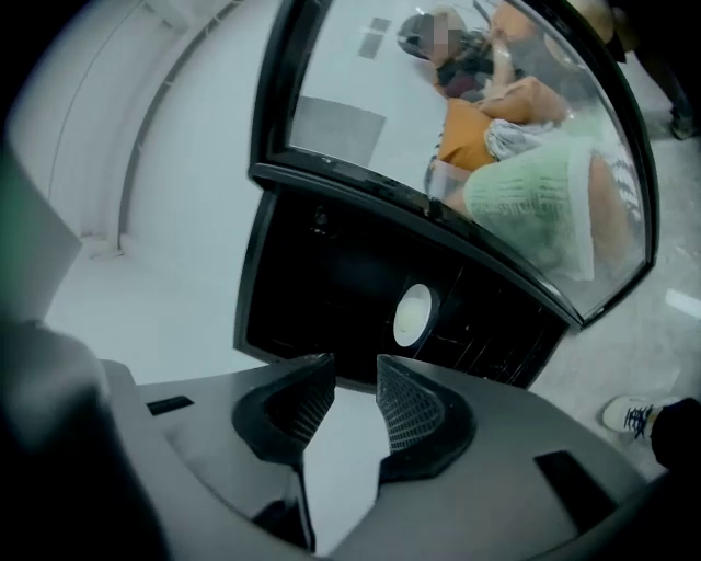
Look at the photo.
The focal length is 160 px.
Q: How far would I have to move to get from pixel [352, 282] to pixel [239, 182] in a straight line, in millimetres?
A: 719 mm
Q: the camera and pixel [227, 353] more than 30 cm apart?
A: yes
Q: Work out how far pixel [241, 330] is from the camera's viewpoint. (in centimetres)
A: 29.9 cm
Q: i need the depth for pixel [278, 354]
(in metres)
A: 0.329 m
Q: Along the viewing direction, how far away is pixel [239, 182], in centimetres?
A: 63.0 cm
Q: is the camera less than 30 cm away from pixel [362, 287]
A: no
